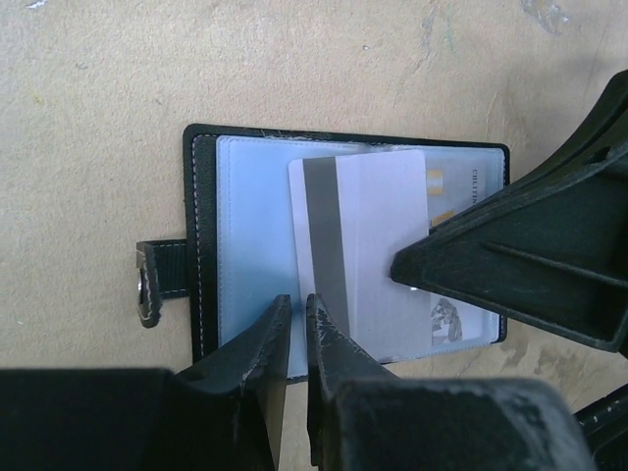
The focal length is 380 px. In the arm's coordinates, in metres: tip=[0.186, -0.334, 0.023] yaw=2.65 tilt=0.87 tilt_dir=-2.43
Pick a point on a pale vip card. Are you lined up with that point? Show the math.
Pale vip card: pixel (358, 205)
Going straight down, the gripper lands at: (288, 298)
Error right in the image ≈ 0.026 m
Error up in the image ≈ 0.039 m
Image right, in the arm's axes = (cos(yaw), sin(yaw)) = (cos(2.65), sin(2.65)) = (-0.882, 0.472)
Image up, in the arm's axes = (-sin(yaw), cos(yaw)) = (-0.472, -0.882)
Move = error right × image right + error up × image up = 0.026 × (-0.882, 0.472) + 0.039 × (-0.472, -0.882) = (-0.041, -0.022) m
New position = tip + move = (0.186, -0.334) + (-0.041, -0.022) = (0.145, -0.356) m
Length of the move = √((-0.041)² + (-0.022)²) = 0.047 m
Lined up (within 0.02 m)? 0.047 ≥ 0.02, so no
